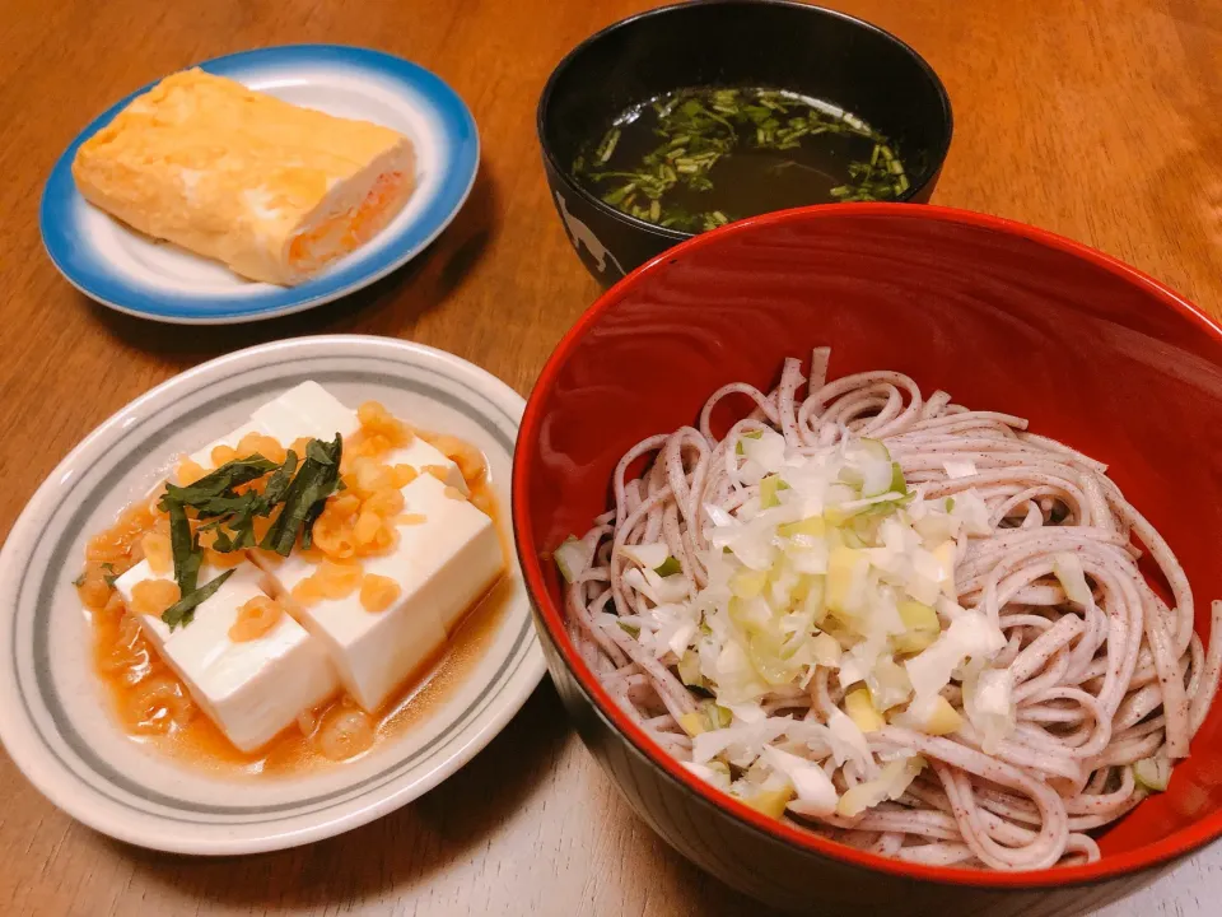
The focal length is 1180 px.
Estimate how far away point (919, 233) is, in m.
0.272
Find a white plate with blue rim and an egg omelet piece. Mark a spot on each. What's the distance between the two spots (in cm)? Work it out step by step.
White plate with blue rim: pixel (211, 282), depth ≈ 39.5 cm
Egg omelet piece: pixel (246, 176), depth ≈ 39.7 cm
Gap across the image ≈ 3.8 cm
Depth gap = 39.7 − 39.5 = 0.2 cm
Straight-line distance = √(gap across the image² + depth gap²) = √(3.8² + 0.2²) = 3.8 cm
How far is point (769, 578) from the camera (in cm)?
24.5
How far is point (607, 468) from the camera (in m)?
0.290
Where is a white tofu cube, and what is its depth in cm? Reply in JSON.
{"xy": [423, 600], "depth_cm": 30.2}
